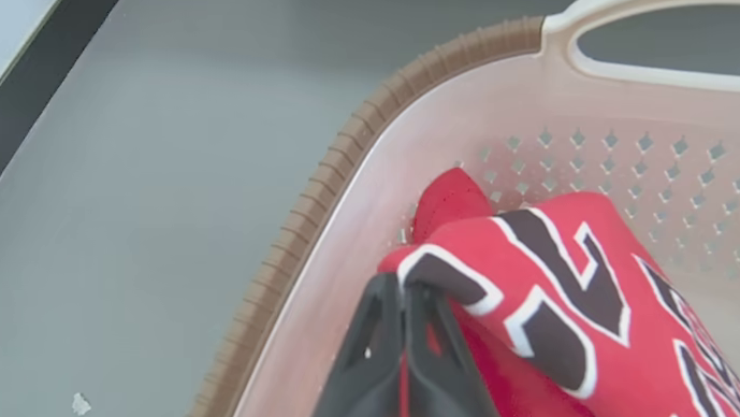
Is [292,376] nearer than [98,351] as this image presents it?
Yes

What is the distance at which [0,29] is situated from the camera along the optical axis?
1.561ft

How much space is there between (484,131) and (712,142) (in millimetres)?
78

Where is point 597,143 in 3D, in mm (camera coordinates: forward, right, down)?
(190, 85, -24)

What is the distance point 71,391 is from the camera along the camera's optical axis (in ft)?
1.226

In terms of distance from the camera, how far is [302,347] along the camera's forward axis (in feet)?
0.561

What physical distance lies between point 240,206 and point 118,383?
0.146m

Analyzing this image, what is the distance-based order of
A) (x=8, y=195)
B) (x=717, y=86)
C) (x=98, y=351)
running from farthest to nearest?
(x=8, y=195), (x=98, y=351), (x=717, y=86)

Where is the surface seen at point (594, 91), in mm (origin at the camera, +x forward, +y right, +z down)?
(174, 77, -40)

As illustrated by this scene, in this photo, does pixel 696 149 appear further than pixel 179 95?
No

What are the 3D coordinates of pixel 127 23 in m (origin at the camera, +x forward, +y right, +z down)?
(0.569, -0.256, -0.196)

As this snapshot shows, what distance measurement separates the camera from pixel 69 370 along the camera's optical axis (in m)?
0.384

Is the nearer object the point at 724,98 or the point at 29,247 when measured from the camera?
the point at 724,98

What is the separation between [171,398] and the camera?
13.58 inches

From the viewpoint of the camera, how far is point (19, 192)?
49.3 centimetres

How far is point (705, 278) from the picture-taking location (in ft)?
0.710

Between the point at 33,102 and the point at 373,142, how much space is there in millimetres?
474

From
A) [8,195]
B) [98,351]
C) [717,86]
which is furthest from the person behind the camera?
[8,195]

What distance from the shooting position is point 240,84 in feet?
1.589

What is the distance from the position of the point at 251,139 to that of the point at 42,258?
0.652ft

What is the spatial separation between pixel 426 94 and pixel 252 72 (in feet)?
1.141

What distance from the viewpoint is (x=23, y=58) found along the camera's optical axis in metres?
0.497

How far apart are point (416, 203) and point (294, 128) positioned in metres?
0.256
